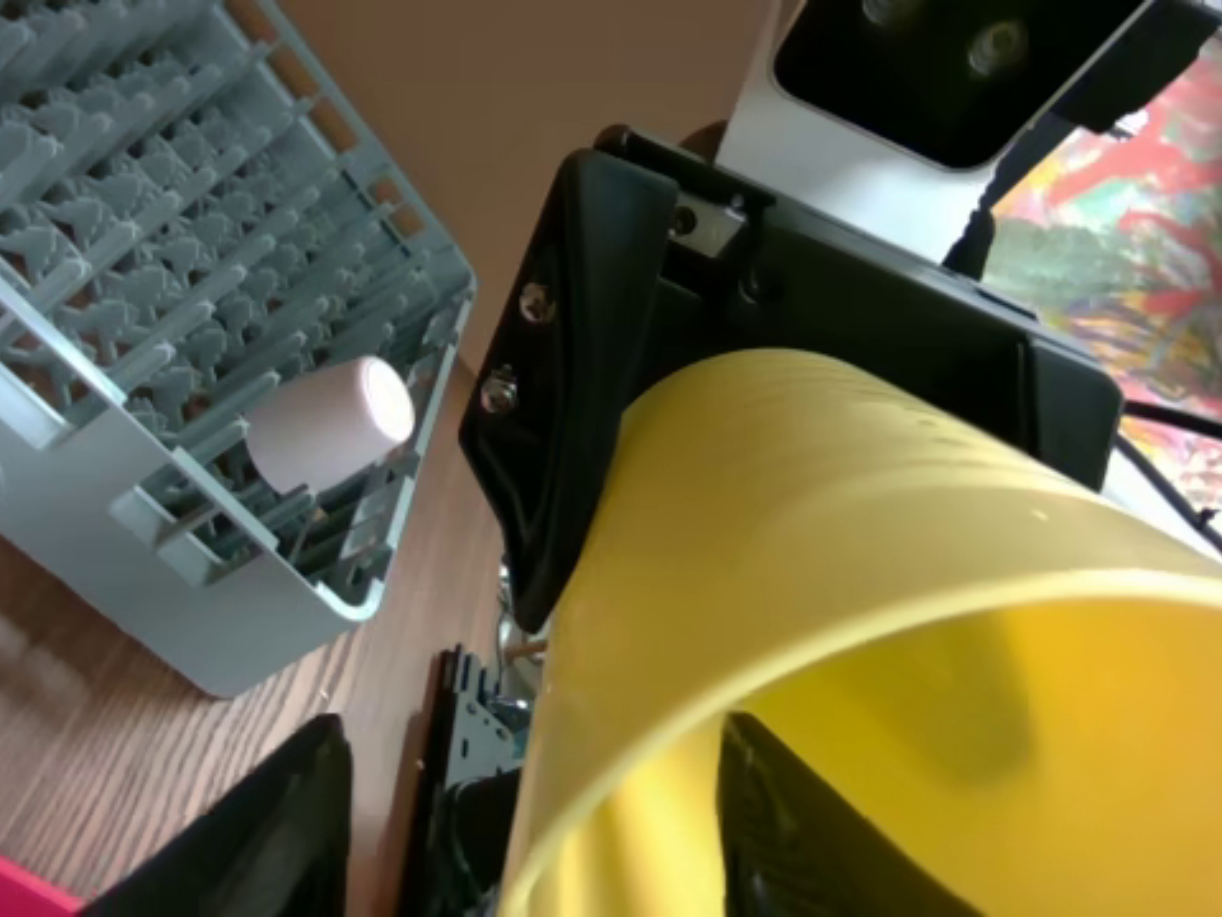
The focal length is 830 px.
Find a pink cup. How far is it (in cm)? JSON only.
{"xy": [332, 419], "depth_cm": 47.9}
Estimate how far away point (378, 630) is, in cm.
59.9
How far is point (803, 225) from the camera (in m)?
0.155
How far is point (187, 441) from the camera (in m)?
0.488
